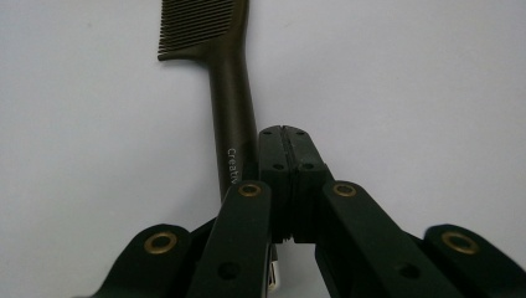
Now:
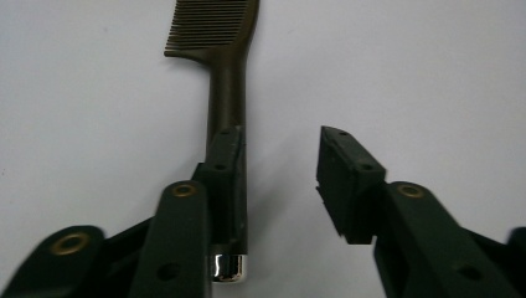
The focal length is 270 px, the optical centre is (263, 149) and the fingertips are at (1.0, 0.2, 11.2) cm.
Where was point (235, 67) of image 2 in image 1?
[234, 59]
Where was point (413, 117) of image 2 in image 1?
[422, 118]
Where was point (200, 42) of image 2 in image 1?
[192, 39]
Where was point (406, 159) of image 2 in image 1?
[413, 165]
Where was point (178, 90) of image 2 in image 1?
[176, 90]
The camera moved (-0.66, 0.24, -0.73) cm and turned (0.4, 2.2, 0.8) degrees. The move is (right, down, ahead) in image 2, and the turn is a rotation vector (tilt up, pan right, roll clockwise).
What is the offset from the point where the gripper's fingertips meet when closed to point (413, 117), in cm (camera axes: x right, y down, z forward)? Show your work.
In image 1: (422, 118)
Lens distortion: small
Corrected for the turn = (422, 118) rotated by (-0.4, -2.2, -0.8) degrees = (408, 118)
Disparity in x = 408 - 413 = -5 px, too small to triangulate
Depth ≈ 15.1 cm
Right of the camera = (x - centre x) · depth / focal length = (413 - 263) · 15.1 / 270 = 8.4 cm
Down from the camera = (y - centre y) · depth / focal length = (117 - 149) · 15.1 / 270 = -1.8 cm
Offset = (right, down, depth) - fingertips = (8.4, -1.8, 15.1) - (1.0, 0.2, 11.2) = (7.4, -2.0, 3.9) cm
If I closed now, would that point be between the fingertips? no
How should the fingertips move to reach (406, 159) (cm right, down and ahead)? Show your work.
In image 1: (413, 165)
Lens distortion: small
Corrected for the turn = (413, 165) rotated by (-0.4, -2.2, -0.8) degrees = (400, 165)
Disparity in x = 400 - 406 = -6 px, too small to triangulate
Depth ≈ 14.2 cm
Right of the camera = (x - centre x) · depth / focal length = (406 - 263) · 14.2 / 270 = 7.5 cm
Down from the camera = (y - centre y) · depth / focal length = (159 - 149) · 14.2 / 270 = 0.5 cm
Offset = (right, down, depth) - fingertips = (7.5, 0.5, 14.2) - (1.0, 0.2, 11.2) = (6.5, 0.3, 3.0) cm
If I closed now, would that point be between the fingertips? no
